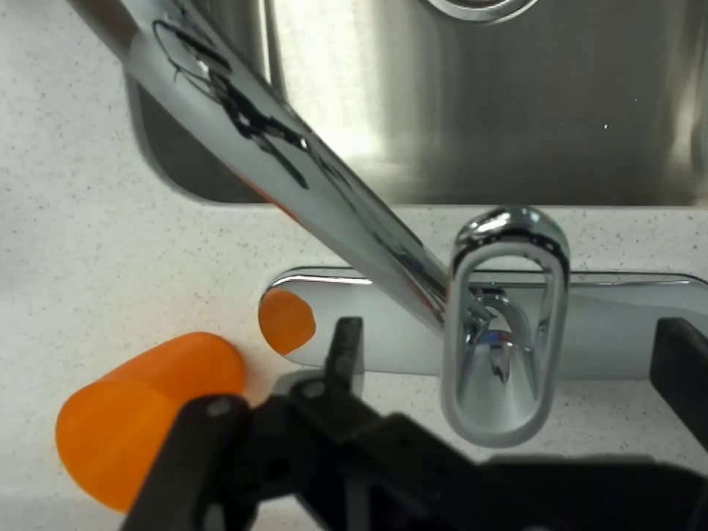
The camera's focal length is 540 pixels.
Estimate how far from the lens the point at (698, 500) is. About 2.8 in
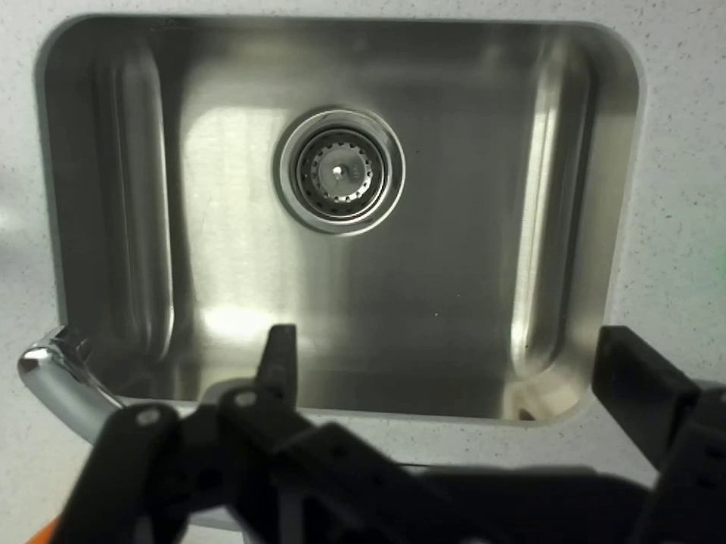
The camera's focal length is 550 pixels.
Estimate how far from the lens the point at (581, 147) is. About 17.9 in
